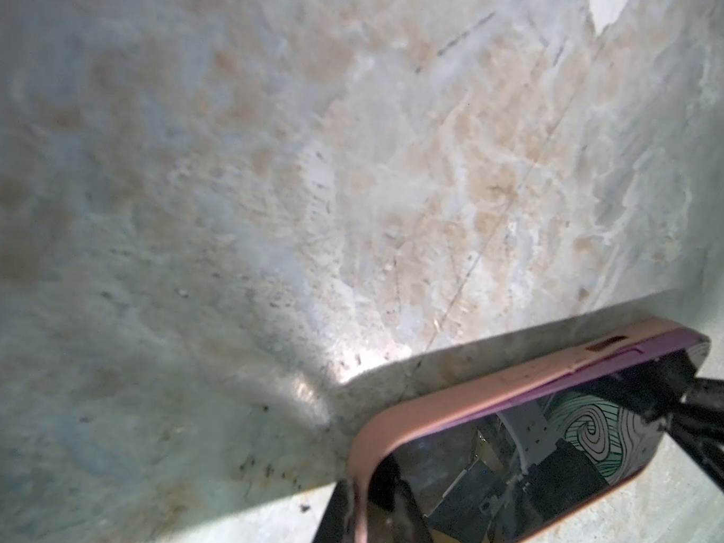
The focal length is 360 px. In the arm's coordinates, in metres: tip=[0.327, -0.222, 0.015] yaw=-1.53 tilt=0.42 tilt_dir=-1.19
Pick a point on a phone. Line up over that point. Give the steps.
Phone: pixel (520, 444)
Spot straight below the gripper: (366, 499)
Error right in the image: about 0.049 m
Error up in the image: about 0.003 m
Image right, in the arm's axes = (cos(yaw), sin(yaw)) = (cos(-1.53), sin(-1.53)) = (0.041, -0.999)
Image up, in the arm's axes = (-sin(yaw), cos(yaw)) = (0.999, 0.041)
Move = error right * image right + error up * image up = 0.049 * (0.041, -0.999) + 0.003 * (0.999, 0.041) = (0.005, -0.049) m
New position = tip + move = (0.327, -0.222) + (0.005, -0.049) = (0.332, -0.271) m
Distance to move = sqrt(0.005^2 + (-0.049)^2) = 0.049 m
Lined up before moving (within 0.02 m)? 0.049 >= 0.02, so no
